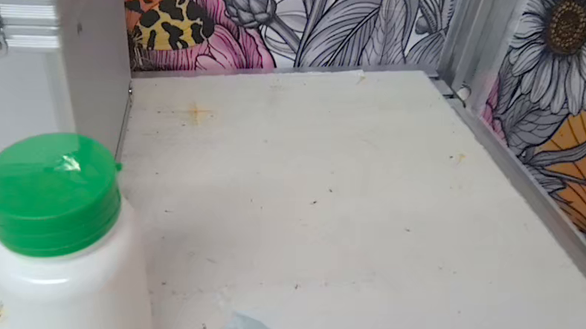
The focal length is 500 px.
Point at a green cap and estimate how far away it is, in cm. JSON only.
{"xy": [50, 196], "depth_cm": 14.6}
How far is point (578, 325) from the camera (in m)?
0.251
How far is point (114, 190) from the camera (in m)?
0.154
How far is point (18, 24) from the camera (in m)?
0.189
